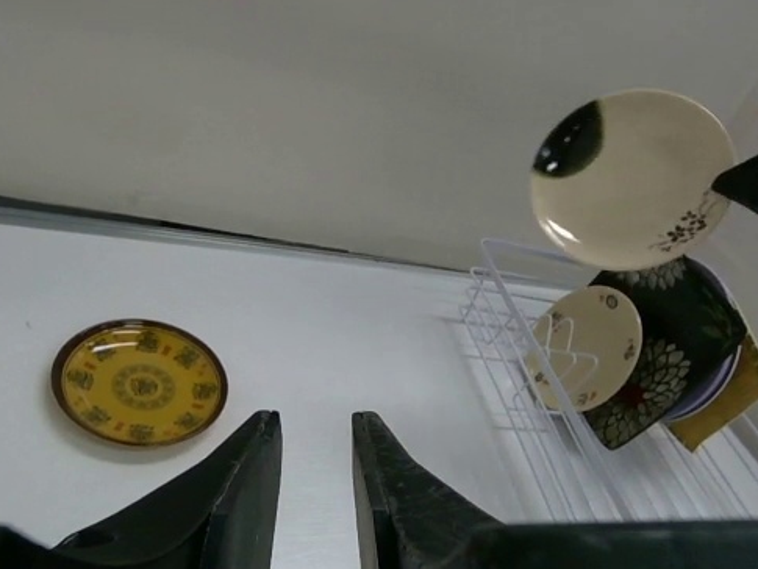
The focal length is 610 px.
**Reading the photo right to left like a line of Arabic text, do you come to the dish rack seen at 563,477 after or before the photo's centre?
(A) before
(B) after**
(A)

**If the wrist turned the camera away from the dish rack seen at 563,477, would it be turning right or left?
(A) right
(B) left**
(B)

